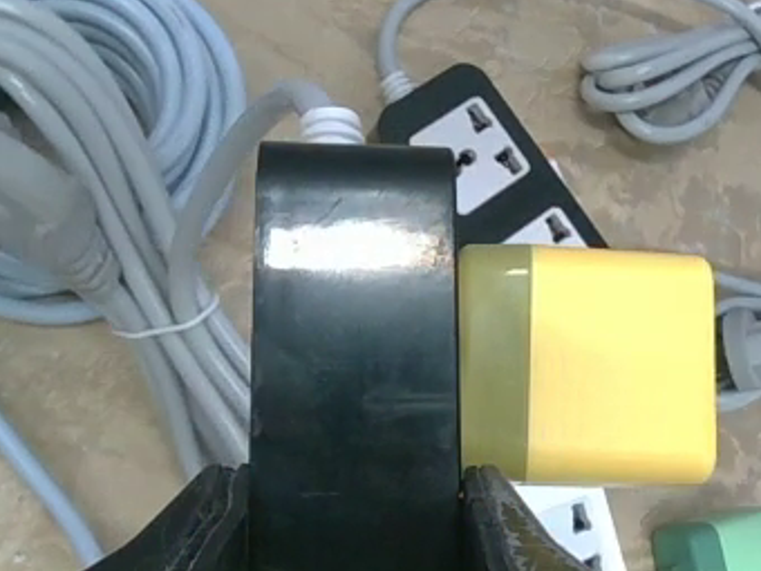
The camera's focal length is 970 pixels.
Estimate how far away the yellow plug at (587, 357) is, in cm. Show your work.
True size ≈ 4.0 cm
Endpoints: (587, 249), (587, 482)
Apparent size = 482 - 249 = 233 px
Distance from the camera = focal length × true size / apparent size = 970 × 4.0 / 233 = 16.7 cm
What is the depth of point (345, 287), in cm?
13.7
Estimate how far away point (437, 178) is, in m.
0.140
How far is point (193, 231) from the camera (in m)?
0.286
